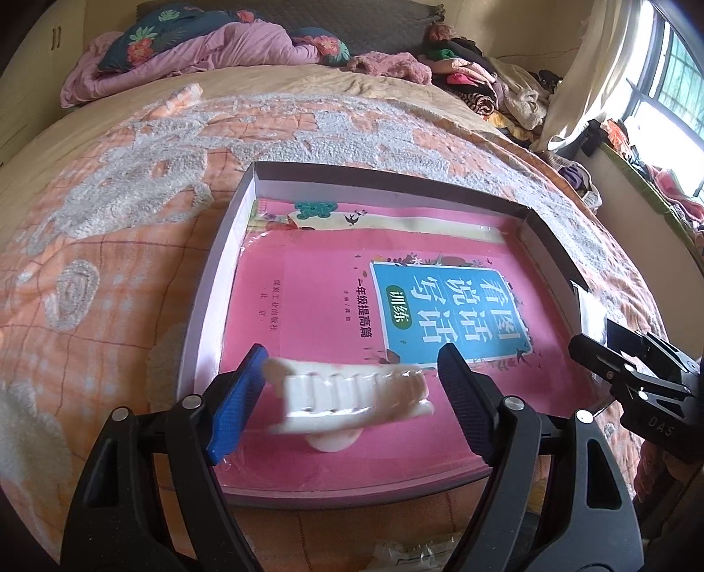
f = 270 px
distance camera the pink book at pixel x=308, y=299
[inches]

Around 6.5in.

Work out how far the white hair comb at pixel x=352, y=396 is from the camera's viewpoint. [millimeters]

Around 91mm.

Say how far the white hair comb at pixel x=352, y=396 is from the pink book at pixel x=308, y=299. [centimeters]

Around 8.5cm.

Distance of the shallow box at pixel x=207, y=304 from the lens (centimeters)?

Around 12.1cm.

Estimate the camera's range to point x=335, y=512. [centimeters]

Around 9.3cm.

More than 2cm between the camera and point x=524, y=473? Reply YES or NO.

YES.

